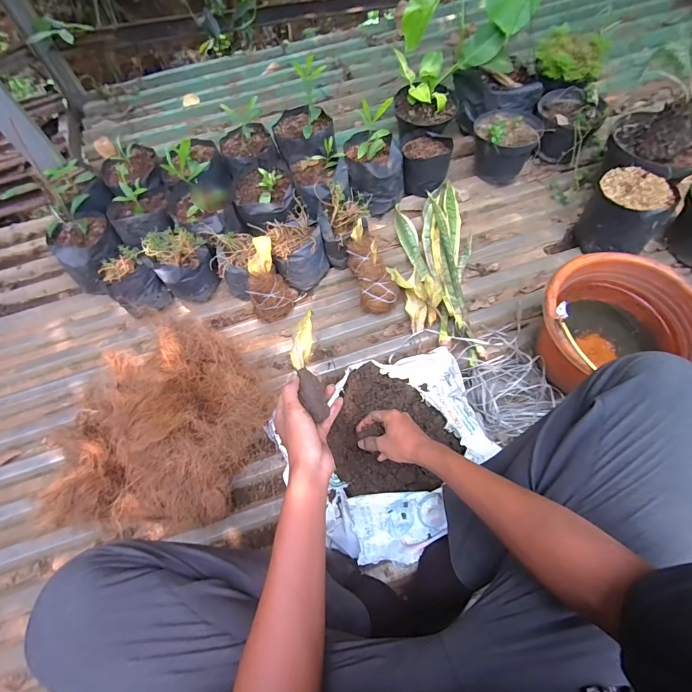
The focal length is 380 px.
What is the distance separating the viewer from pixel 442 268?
91.8 cm

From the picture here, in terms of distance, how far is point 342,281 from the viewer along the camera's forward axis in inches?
38.05

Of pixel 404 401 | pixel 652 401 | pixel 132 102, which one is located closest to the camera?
pixel 652 401

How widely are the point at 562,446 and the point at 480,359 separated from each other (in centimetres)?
37.9

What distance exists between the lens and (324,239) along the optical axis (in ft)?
2.94

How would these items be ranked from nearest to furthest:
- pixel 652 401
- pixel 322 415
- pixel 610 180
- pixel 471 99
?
pixel 652 401 → pixel 322 415 → pixel 610 180 → pixel 471 99

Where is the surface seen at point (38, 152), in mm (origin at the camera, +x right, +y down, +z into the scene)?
(-754, -474, 927)

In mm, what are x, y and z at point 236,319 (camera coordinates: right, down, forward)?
(-274, -67, 945)

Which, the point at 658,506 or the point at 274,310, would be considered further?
the point at 274,310

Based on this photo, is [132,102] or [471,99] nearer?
[471,99]

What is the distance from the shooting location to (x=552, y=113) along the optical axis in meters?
1.06

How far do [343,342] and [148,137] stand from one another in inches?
38.07

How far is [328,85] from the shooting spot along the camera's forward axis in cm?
132.0

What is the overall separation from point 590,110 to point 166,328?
119.4 centimetres

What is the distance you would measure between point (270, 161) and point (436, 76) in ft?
1.57

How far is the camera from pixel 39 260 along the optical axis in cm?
107.3

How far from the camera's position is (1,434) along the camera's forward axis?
830 millimetres

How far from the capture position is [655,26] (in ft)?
4.16

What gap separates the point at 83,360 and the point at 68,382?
59 millimetres

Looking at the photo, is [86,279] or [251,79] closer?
[86,279]

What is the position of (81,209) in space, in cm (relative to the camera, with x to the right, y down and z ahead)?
(-63.4, -32.7, 90.4)

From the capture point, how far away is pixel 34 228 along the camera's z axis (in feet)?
3.64

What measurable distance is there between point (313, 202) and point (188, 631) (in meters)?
0.84
